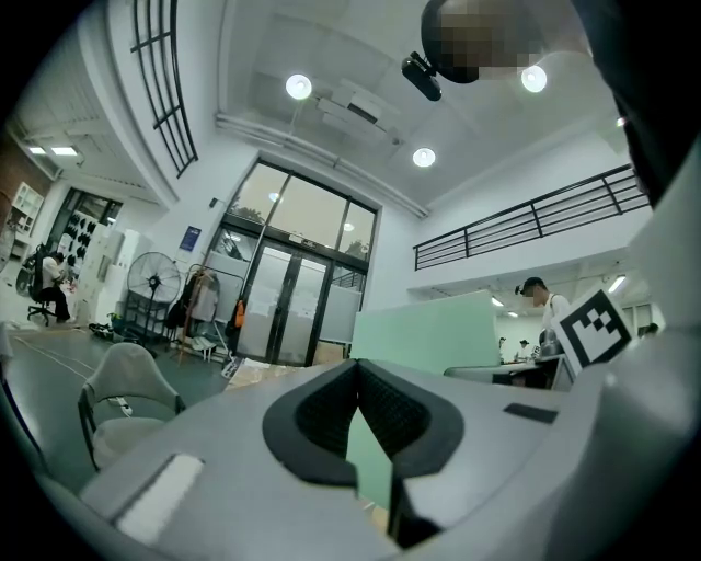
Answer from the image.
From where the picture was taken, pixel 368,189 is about 4.03 meters away.
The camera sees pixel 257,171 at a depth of 3.16 meters.
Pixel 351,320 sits 3.66 meters from the camera.
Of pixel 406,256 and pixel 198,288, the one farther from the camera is pixel 406,256.
